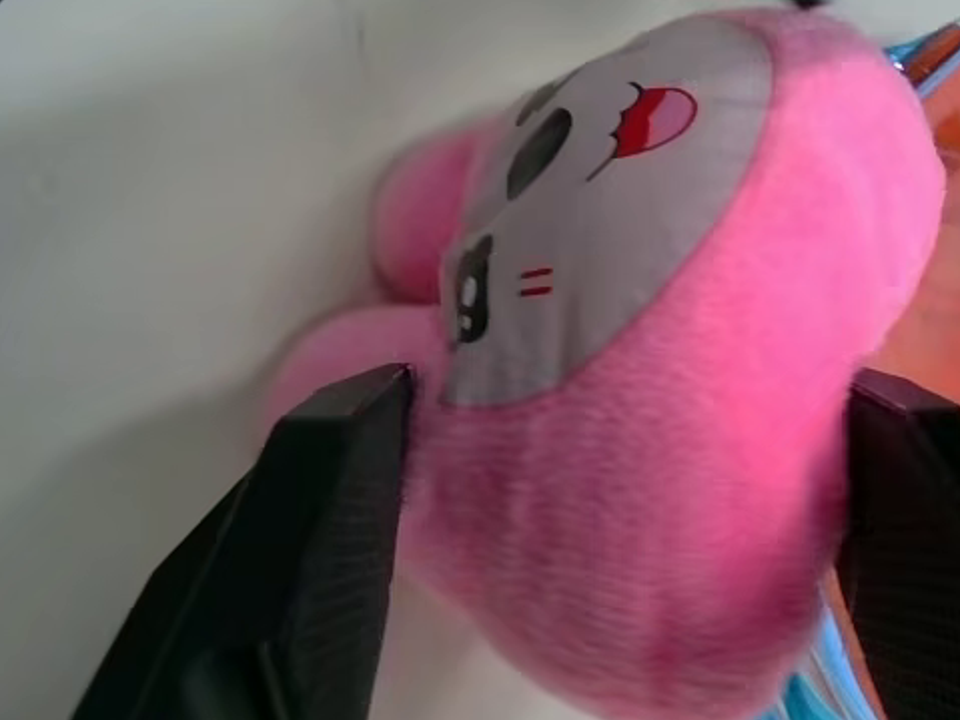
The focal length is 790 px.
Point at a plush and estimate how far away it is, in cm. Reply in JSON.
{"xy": [644, 500], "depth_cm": 7.6}
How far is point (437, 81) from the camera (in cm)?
17.6
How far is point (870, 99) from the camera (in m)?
0.092
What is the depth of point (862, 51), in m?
0.095
